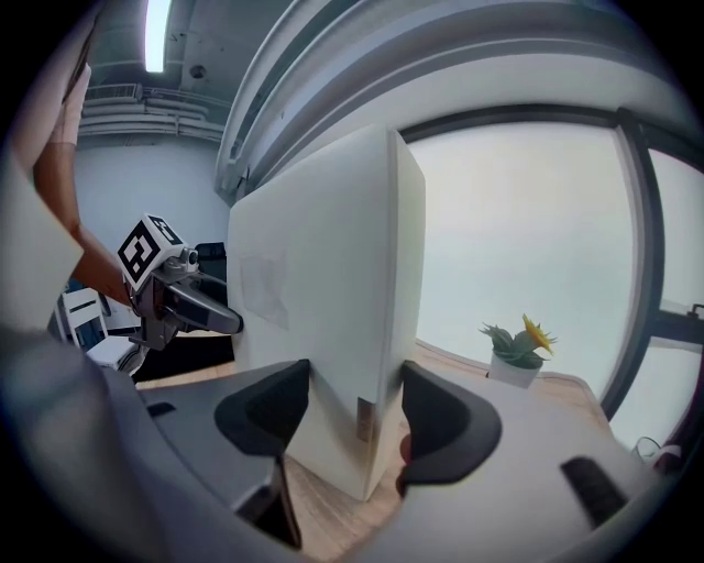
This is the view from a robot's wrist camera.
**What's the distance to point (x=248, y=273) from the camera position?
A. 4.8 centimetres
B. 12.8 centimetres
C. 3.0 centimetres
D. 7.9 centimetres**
B

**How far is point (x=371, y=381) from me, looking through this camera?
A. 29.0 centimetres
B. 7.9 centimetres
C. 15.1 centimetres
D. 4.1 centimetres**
B

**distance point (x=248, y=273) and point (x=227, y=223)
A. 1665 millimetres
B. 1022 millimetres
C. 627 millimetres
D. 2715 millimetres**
D

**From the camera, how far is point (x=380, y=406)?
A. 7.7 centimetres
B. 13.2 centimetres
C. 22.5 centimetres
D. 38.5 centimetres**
A

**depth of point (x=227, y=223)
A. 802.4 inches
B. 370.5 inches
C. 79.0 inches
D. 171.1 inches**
C

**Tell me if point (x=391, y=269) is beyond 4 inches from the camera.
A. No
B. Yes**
A

